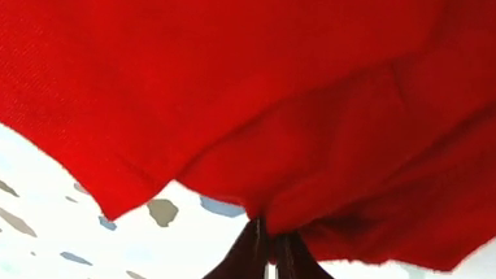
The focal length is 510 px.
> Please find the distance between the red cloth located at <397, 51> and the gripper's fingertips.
About 69 mm straight-line.
